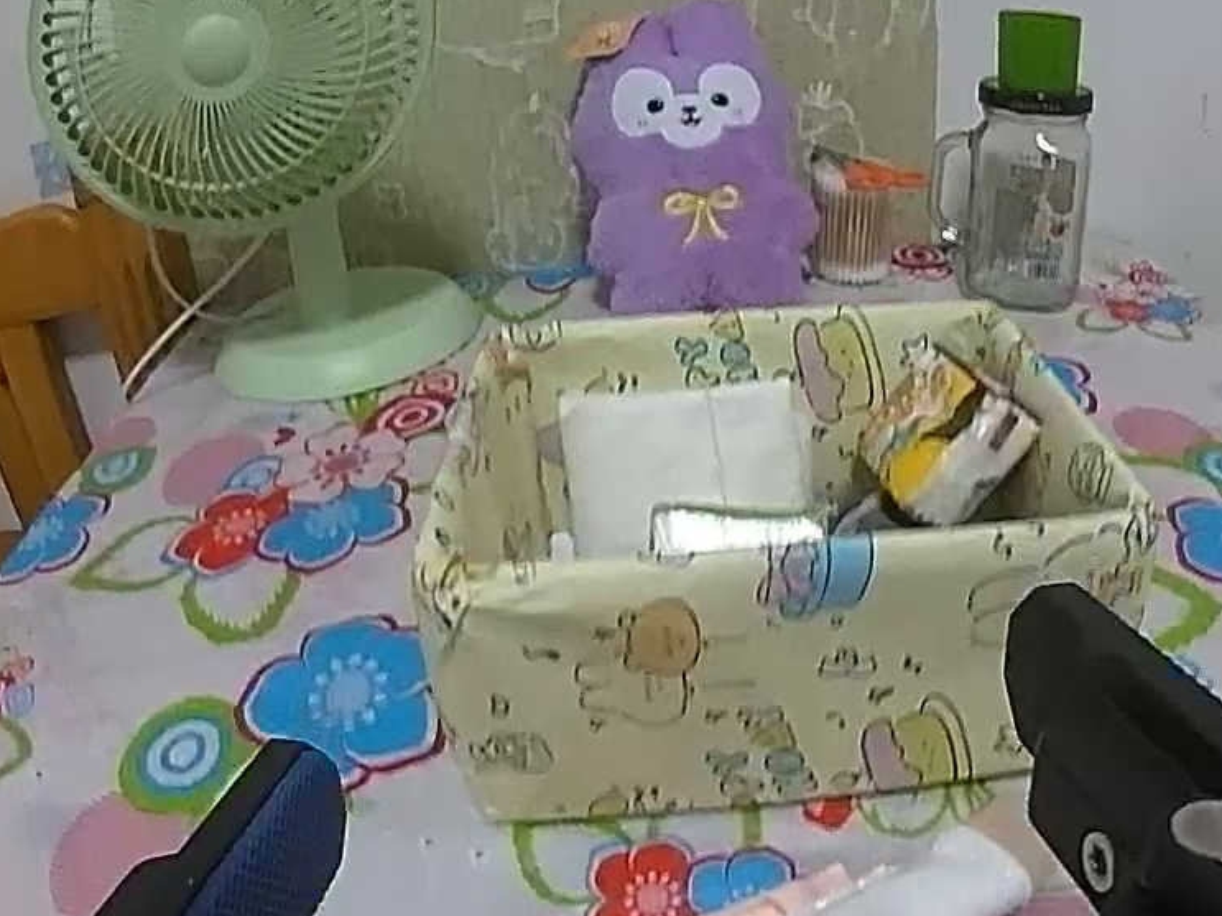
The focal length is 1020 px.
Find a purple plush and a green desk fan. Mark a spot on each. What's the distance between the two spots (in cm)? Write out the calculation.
Purple plush: pixel (706, 212), depth ≈ 58.3 cm
Green desk fan: pixel (231, 41), depth ≈ 40.1 cm
Gap across the image ≈ 22.3 cm
Depth gap = 58.3 - 40.1 = 18.2 cm
Straight-line distance = sqrt(gap across the image^2 + depth gap^2) = sqrt(22.3^2 + 18.2^2) = 28.8 cm
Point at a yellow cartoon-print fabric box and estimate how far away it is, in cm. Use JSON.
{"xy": [842, 665], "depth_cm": 26.5}
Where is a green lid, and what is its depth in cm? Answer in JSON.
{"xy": [1035, 41], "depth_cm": 55.5}
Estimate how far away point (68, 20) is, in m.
0.383
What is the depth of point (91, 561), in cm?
40.9
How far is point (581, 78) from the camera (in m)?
0.651
